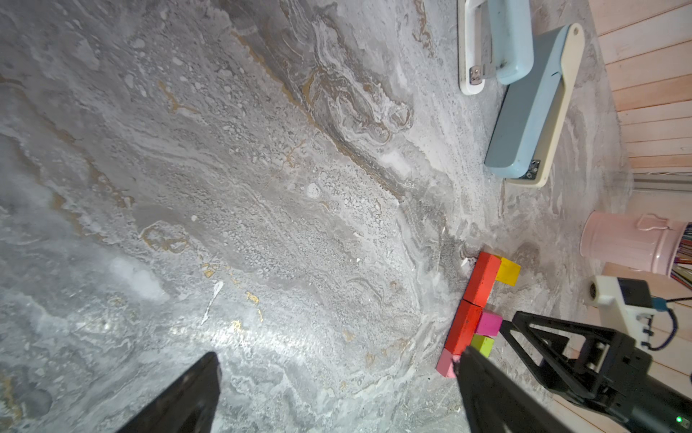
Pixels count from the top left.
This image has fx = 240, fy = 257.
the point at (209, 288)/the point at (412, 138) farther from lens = point at (412, 138)
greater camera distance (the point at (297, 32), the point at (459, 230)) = point at (459, 230)
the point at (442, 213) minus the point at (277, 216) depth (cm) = 8.5
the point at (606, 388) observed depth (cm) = 22.0
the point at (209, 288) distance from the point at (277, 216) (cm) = 5.8
